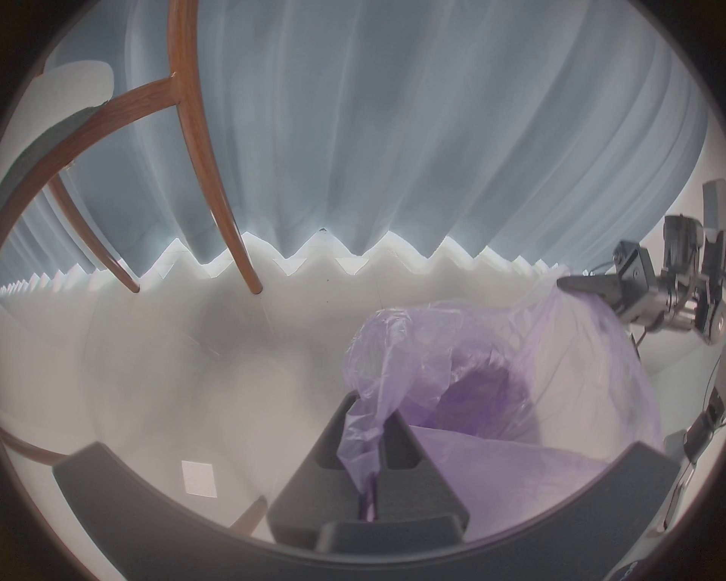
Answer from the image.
Between the surface at (222, 246) and the surface at (309, 440), the one lying at greater depth is the surface at (222, 246).
From where the picture was taken, the surface at (416, 180) is about 41.8 centimeters away.
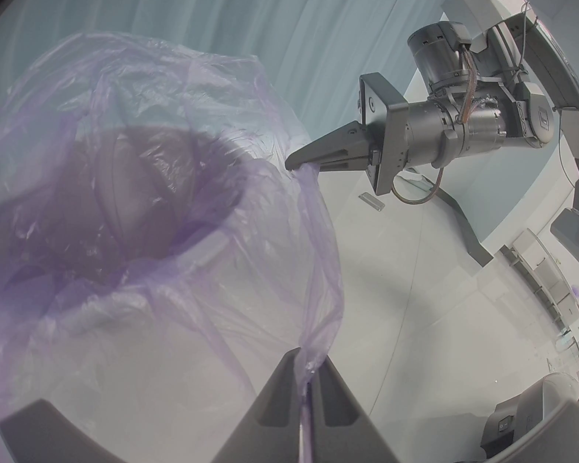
Between the surface at (417, 136) and the surface at (380, 245), the one lying at greater depth is the surface at (380, 245).
From where the picture was taken, the surface at (407, 93) is about 144.7 centimeters away.
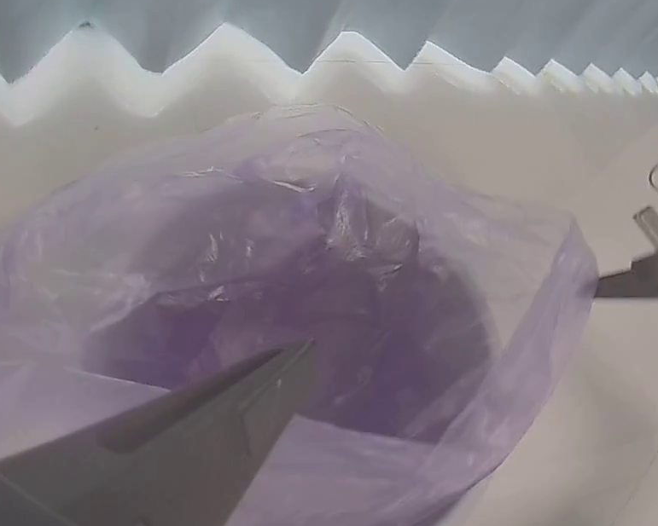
Between the surface at (213, 25) and the surface at (584, 112), the one lying at greater depth is the surface at (584, 112).
From where the picture was taken, the surface at (559, 453) is about 49.8 centimeters away.
